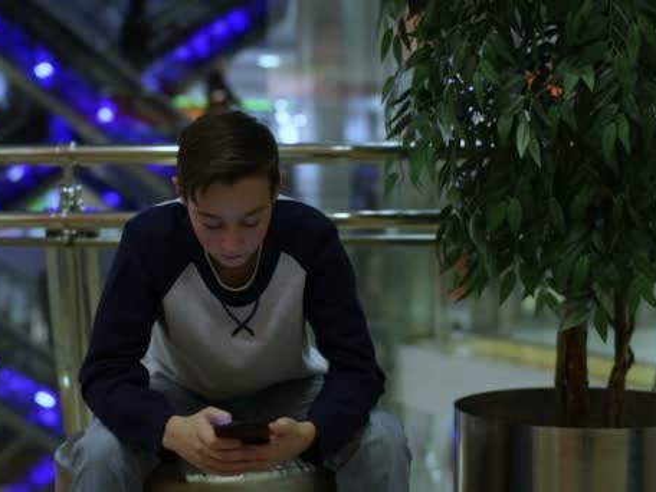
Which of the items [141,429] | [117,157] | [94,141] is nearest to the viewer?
[141,429]

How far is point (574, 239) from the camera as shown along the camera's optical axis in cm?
218

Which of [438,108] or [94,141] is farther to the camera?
[94,141]

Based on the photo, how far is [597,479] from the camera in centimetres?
222

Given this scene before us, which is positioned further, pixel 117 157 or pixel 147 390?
pixel 117 157

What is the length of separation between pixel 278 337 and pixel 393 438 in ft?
0.92

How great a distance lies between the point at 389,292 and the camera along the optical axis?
479 centimetres

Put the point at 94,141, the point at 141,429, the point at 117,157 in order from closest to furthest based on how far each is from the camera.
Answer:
the point at 141,429 → the point at 117,157 → the point at 94,141

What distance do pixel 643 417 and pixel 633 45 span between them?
0.86 m

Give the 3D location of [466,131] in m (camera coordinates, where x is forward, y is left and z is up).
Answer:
(2.25, -0.26, 0.21)

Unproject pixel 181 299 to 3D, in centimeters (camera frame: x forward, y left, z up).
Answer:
(215, 26, -9)

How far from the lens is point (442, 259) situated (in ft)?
8.47

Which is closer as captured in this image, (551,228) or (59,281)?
(551,228)

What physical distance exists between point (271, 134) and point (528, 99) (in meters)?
0.46

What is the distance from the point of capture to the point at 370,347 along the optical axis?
2179mm

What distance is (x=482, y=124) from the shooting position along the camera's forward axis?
225 cm

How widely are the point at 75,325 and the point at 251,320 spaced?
38.5 inches

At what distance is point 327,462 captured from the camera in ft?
6.74

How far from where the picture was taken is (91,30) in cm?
1217

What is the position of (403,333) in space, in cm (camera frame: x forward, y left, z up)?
(530, -33, -38)

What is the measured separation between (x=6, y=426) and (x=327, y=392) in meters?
8.73

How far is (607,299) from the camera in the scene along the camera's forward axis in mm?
2436

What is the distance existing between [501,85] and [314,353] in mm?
648
